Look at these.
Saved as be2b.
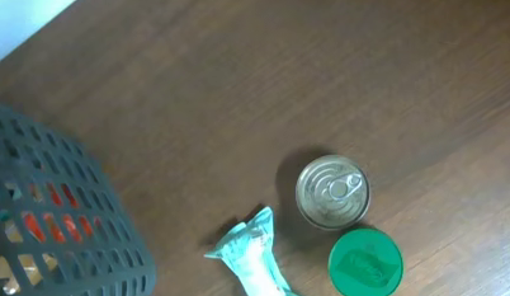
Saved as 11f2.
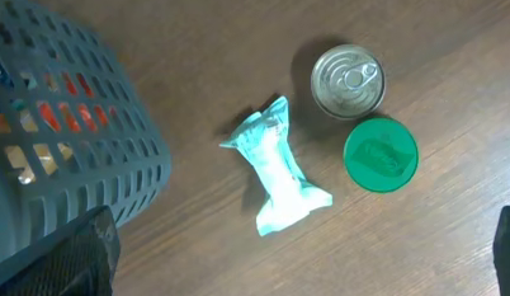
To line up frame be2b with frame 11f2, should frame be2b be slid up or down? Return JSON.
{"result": "up"}
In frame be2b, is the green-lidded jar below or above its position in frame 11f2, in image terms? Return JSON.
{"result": "below"}
